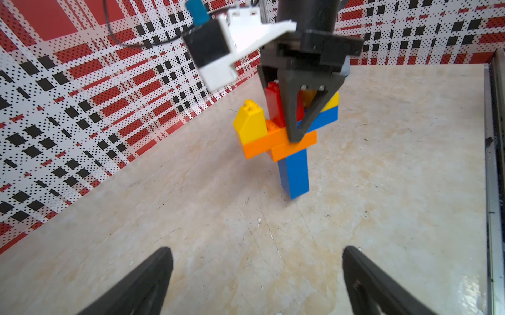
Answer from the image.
you're the gripper. is the yellow prong at (250, 122) less than 30cm from your fingertips? Reply YES or NO.
Answer:
YES
Is the lego fork at (284, 147) still farther away than 30cm along the line the tool tip is pointing? Reply YES or NO.
Answer:
NO
Under 32cm from my fingertips to the red prong at (275, 104)? Reply YES or NO.
Answer:
YES
What direction, left or right, puts the gripper in line with the lego fork at (284, 147)?
Answer:
Right
